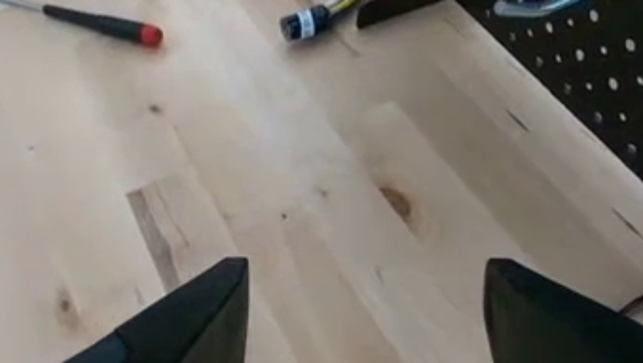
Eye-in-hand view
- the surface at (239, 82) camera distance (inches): 16.4
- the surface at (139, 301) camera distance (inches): 12.7
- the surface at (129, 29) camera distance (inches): 17.2
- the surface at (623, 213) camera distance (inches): 13.3
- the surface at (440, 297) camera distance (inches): 12.4
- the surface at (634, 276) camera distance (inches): 12.4
